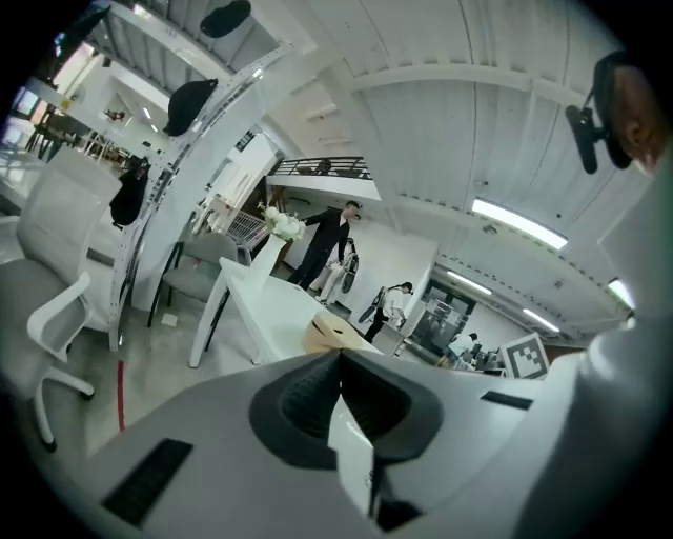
<question>how much further is the spot at pixel (271, 142) than the spot at pixel (245, 167) from the cam
Report lengths in m.</question>
<answer>1.84m</answer>
<question>More than 1m between the camera and the spot at pixel (391, 176)?</question>
<answer>Yep</answer>
<question>Which lies at the greater depth: the spot at pixel (362, 251) or the spot at pixel (218, 317)?</question>
<answer>The spot at pixel (362, 251)</answer>
<question>Is the spot at pixel (302, 130) at less than 3m from the camera?</question>
<answer>Nope</answer>
<question>dist the spot at pixel (245, 167) to the spot at pixel (302, 130) (m)?</question>
<answer>3.09m</answer>
<question>Given 0.51m, is the spot at pixel (223, 354) nearer the camera than that?</question>
<answer>Nope</answer>
